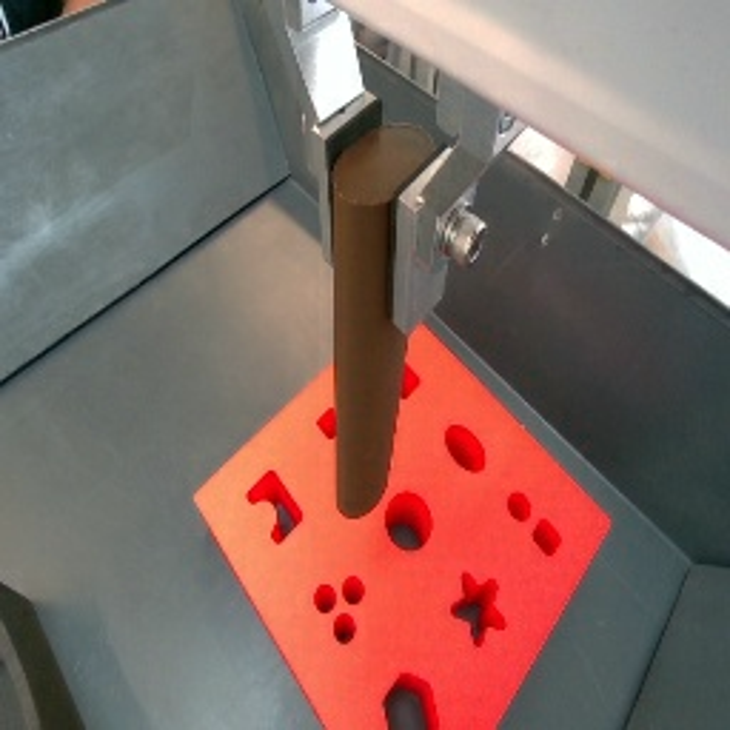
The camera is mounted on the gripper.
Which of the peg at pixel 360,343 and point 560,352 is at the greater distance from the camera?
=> Point 560,352.
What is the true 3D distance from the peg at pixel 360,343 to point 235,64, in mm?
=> 477 mm.
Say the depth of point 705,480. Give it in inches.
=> 13.7 in.
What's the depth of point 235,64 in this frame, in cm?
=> 52.2 cm.
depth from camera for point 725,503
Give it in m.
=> 0.344 m.
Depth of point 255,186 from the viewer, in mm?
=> 557 mm.
